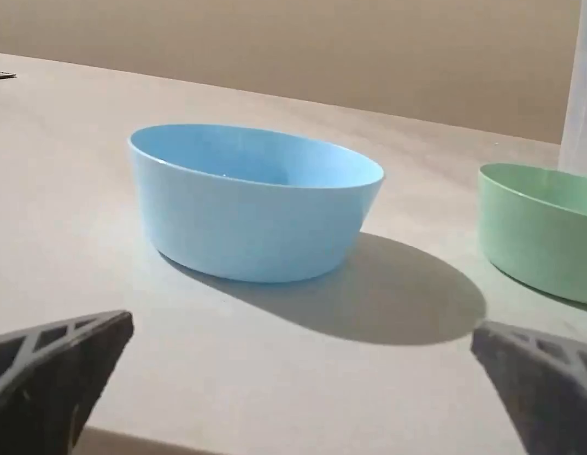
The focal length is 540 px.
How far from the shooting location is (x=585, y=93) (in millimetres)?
471

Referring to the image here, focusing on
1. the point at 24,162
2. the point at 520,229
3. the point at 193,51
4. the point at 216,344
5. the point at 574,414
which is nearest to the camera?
the point at 574,414

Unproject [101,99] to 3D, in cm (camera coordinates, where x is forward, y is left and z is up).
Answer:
(60.5, 22.5, 14.7)

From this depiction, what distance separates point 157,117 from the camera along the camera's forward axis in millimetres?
540

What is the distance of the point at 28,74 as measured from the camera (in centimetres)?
71.0

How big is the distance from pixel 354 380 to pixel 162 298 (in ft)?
0.25

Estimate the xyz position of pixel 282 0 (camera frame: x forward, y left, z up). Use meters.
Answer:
(1.113, 0.024, 0.491)

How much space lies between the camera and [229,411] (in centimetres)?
14.7

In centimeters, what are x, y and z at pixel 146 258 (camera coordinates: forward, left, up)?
(23.0, 6.3, -1.4)

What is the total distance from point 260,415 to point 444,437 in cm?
5.2

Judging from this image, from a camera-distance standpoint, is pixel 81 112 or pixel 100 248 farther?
pixel 81 112

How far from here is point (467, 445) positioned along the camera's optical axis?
0.483 feet

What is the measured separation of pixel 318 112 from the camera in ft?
2.60

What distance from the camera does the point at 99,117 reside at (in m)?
0.50

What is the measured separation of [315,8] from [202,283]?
1033 millimetres

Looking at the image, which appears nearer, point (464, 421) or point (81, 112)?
point (464, 421)

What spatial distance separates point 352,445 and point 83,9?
1.22 m

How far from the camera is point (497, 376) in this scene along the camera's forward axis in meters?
0.10

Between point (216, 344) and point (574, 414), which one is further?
point (216, 344)

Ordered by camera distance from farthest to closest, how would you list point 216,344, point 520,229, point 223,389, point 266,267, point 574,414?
point 520,229 > point 266,267 > point 216,344 > point 223,389 > point 574,414

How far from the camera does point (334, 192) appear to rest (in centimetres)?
20.3

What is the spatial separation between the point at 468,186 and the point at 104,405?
39.7 centimetres
